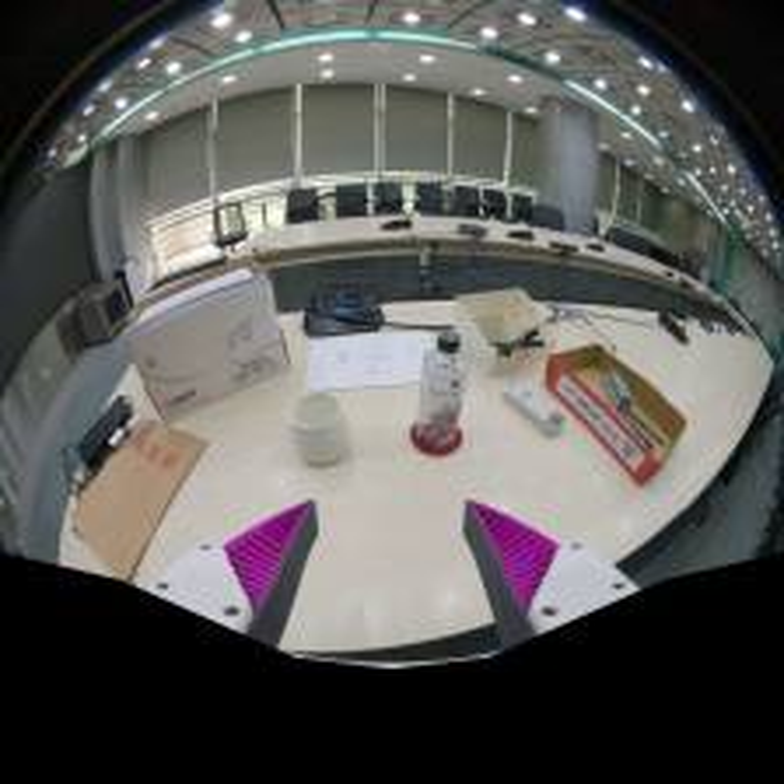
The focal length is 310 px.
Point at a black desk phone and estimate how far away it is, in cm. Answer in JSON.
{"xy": [344, 313], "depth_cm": 77.1}
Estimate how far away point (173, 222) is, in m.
3.34
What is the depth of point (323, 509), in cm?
40.9
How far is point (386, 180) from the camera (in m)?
4.39
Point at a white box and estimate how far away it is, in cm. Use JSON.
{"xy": [211, 344], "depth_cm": 50.1}
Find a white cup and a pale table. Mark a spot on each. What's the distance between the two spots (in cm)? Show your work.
White cup: pixel (320, 428), depth ≈ 41.9 cm
Pale table: pixel (404, 526), depth ≈ 39.2 cm
Gap in the image plane ≈ 17.8 cm
Depth gap = 41.9 − 39.2 = 2.7 cm
Distance = √(gap in the image plane² + depth gap²) = √(17.8² + 2.7²) = 18.0 cm
